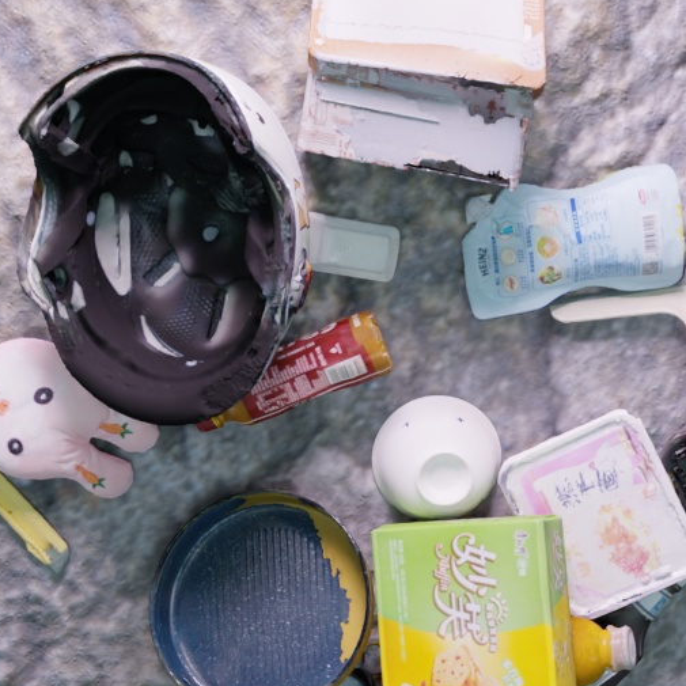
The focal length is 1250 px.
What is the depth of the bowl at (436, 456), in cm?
110.2
